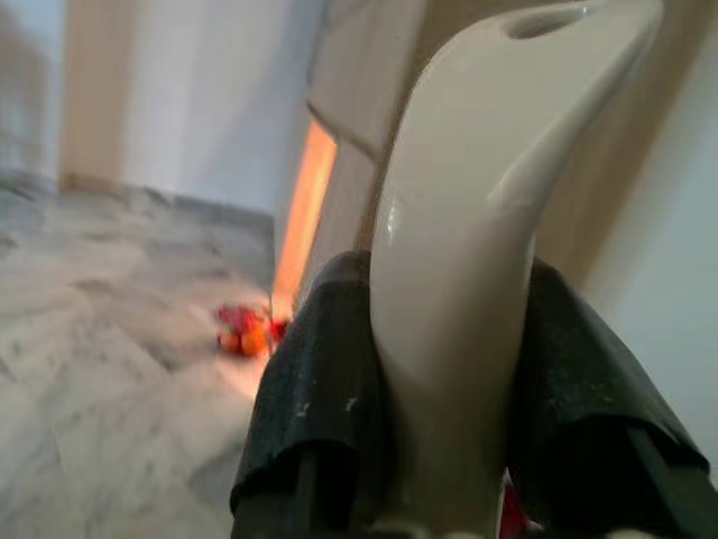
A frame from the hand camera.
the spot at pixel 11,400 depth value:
100.5 cm.
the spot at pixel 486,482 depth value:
6.5 cm.
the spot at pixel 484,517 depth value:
6.8 cm.
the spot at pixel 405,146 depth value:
6.3 cm.
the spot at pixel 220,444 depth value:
105.4 cm.
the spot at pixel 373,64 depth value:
86.1 cm.
